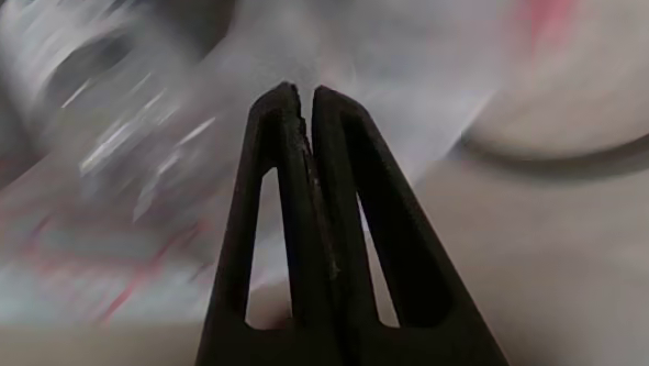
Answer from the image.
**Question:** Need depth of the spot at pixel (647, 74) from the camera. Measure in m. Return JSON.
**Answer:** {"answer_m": 0.514}

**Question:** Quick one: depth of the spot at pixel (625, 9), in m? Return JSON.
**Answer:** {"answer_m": 0.482}

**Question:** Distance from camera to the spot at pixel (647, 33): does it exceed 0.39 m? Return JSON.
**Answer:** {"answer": true}

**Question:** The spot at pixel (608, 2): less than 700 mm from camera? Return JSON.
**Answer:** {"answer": true}

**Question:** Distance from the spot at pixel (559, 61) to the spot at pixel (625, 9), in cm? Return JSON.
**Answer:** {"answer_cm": 5.2}

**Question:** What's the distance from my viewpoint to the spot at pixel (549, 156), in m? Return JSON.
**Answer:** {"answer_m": 0.553}

